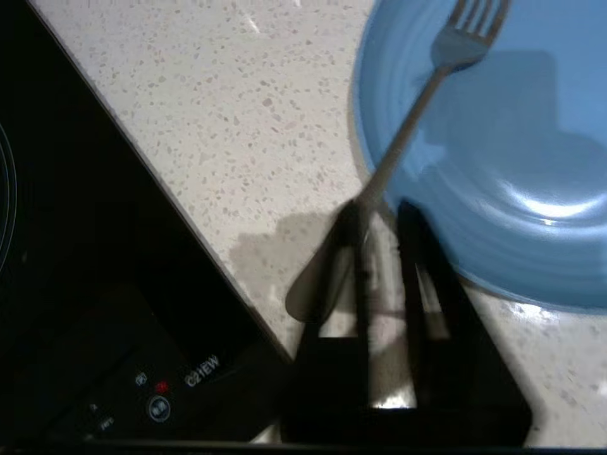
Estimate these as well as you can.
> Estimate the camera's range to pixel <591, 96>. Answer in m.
0.172 m
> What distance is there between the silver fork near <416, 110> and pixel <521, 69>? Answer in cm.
5.1 cm
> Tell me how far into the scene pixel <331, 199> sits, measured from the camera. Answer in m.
0.204 m
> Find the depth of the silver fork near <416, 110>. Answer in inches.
7.4 in
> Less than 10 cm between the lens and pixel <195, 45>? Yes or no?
no
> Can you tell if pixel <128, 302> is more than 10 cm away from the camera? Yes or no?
yes
